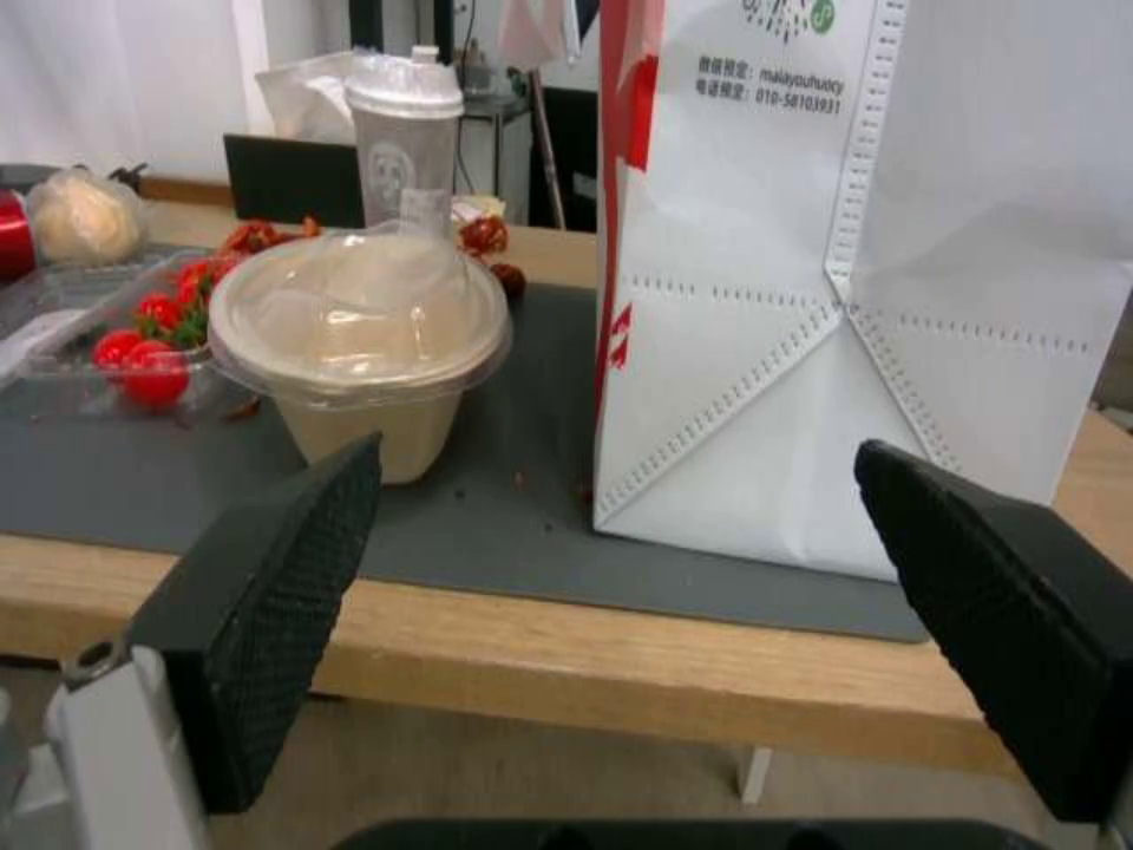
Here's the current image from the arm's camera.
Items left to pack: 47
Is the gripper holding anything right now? No, its jaws are open and empty.
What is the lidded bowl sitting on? The lidded bowl is sitting on a dark grey mat.
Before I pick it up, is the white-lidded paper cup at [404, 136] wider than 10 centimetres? no
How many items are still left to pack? 47 items
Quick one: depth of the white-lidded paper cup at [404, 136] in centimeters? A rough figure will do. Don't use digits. forty-two centimetres
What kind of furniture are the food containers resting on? A wooden table
